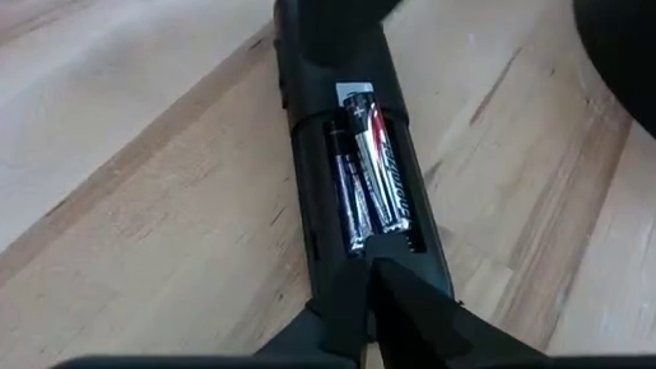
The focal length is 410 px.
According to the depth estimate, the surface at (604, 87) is 18.5 centimeters from the camera.
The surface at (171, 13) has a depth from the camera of 17.9 centimeters.
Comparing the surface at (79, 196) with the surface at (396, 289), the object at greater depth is the surface at (79, 196).
